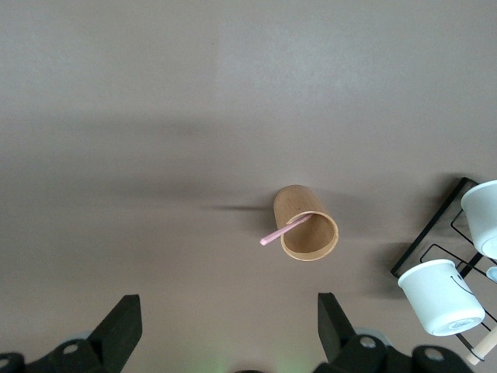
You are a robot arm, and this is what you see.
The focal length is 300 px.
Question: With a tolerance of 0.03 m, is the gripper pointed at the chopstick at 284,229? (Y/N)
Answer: N.

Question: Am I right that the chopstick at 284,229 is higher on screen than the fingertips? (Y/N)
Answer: Y.

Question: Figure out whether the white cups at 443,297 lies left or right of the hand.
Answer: My answer: right.

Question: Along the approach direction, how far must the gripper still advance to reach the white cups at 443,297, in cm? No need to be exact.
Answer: Around 26 cm to go.

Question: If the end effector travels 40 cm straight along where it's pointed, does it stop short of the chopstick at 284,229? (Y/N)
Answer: N.

